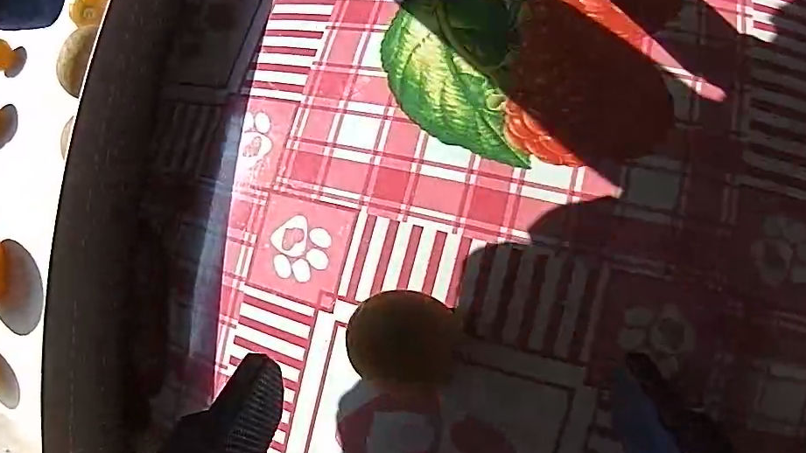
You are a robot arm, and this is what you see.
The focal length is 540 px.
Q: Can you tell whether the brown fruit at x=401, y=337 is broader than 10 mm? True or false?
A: True
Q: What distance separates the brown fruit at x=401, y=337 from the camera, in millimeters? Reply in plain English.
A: That's 116 mm.
